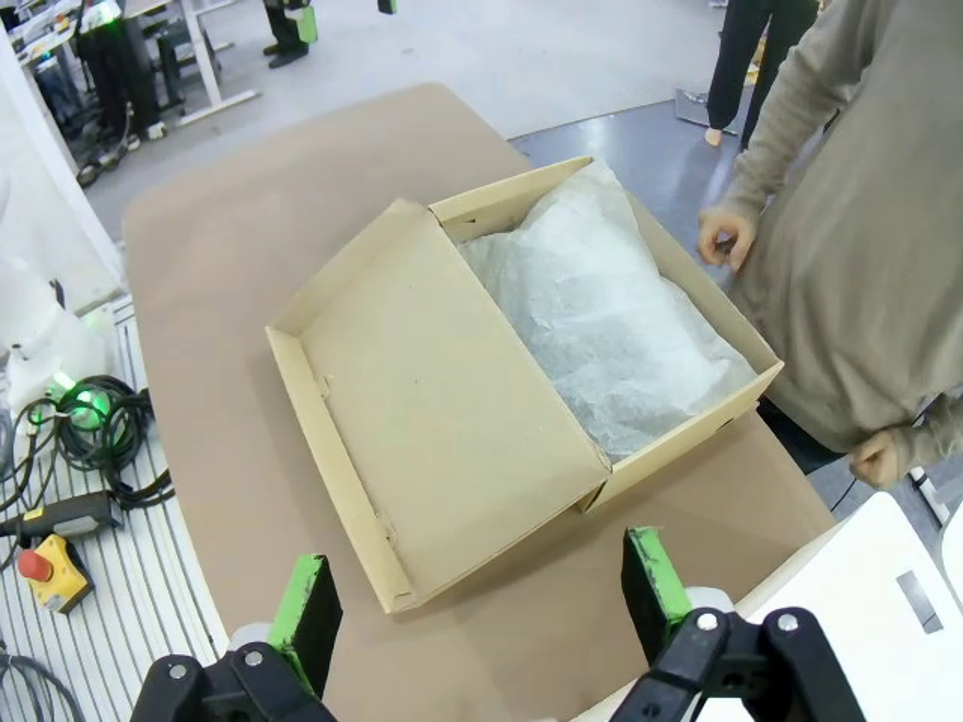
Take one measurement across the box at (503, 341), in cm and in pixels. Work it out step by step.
Actual size ≈ 33.5 cm
Edges: (429, 206), (594, 507)
Apparent size = √((594 − 429)² + (507 − 206)²) = 343 px
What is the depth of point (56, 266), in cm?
148.5
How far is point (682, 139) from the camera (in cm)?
241.0
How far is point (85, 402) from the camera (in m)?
0.635
